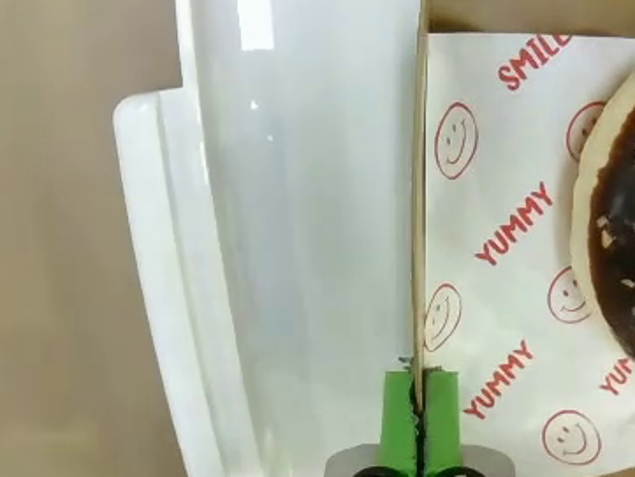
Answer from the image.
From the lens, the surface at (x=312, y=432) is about 0.167 m away.
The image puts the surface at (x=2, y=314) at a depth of 0.167 m.
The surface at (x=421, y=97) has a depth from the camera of 0.138 m.
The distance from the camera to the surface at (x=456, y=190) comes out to 0.155 m.
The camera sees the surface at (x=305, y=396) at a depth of 0.164 m.
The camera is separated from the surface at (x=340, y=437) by 0.168 m.
